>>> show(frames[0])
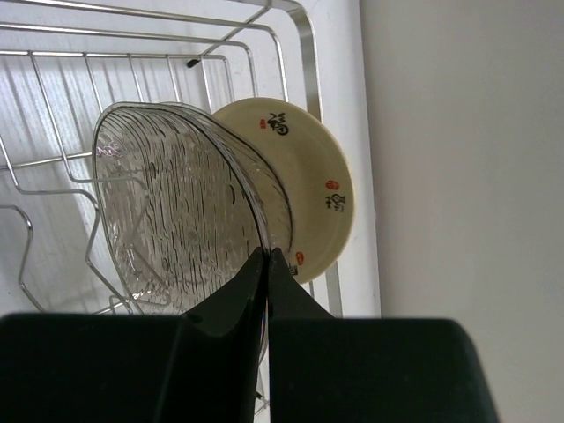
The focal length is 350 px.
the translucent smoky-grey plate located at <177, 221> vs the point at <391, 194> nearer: translucent smoky-grey plate located at <177, 221>
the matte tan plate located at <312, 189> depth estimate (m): 0.27
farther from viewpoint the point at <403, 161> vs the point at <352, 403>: point at <403, 161>
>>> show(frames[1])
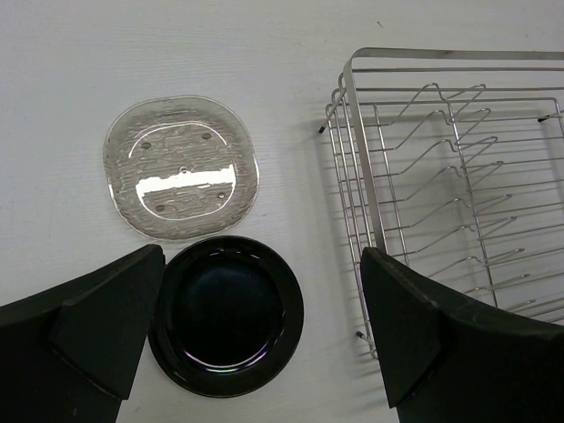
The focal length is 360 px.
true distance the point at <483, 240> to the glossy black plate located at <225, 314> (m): 0.34
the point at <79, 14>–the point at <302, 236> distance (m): 0.33
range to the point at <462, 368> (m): 0.07
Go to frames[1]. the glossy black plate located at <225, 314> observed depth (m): 0.34
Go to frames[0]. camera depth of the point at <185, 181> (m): 0.17
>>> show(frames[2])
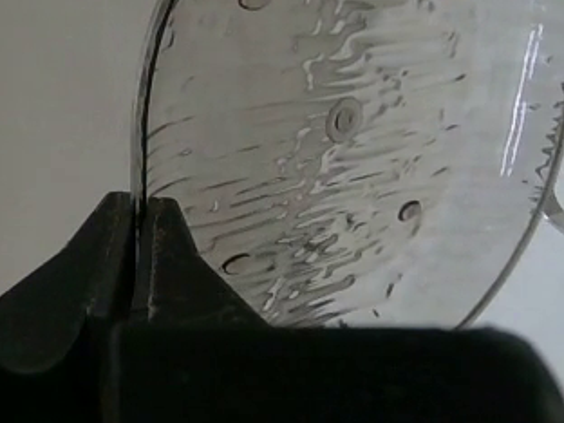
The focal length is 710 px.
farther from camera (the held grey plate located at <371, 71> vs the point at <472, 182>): point at <472, 182>
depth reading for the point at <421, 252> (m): 0.22
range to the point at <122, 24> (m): 0.52
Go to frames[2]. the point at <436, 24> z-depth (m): 0.19
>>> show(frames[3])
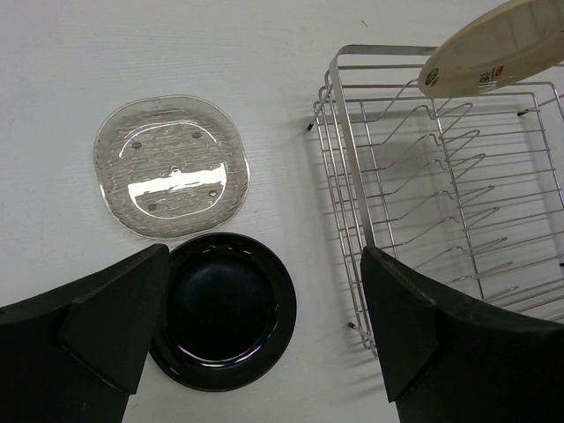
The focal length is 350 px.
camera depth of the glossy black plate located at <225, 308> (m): 0.34
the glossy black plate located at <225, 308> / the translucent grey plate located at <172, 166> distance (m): 0.16
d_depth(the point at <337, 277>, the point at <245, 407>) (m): 0.05
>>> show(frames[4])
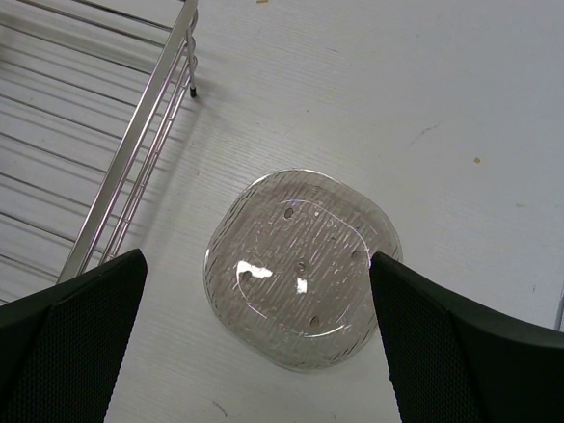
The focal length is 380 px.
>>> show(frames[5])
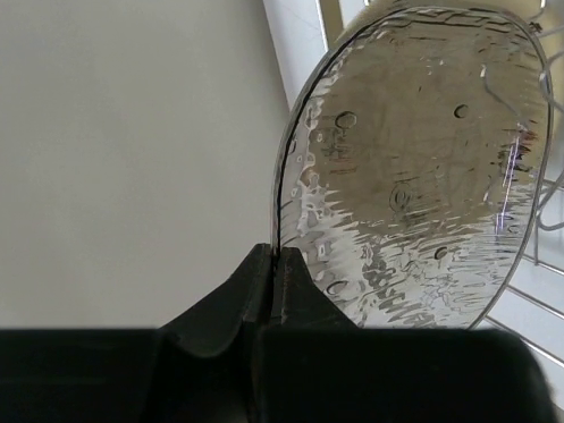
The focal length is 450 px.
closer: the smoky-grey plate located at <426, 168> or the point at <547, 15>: smoky-grey plate located at <426, 168>
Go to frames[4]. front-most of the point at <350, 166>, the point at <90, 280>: point at <90, 280>
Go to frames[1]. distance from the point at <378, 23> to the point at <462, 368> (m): 0.50
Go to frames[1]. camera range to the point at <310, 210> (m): 0.40
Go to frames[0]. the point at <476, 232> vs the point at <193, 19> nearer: point at <193, 19>
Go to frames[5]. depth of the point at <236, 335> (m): 0.07
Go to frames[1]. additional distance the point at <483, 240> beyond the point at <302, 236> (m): 0.07
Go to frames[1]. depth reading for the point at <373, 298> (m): 0.13
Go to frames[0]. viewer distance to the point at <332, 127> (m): 0.47
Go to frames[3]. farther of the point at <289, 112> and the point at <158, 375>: point at <289, 112>
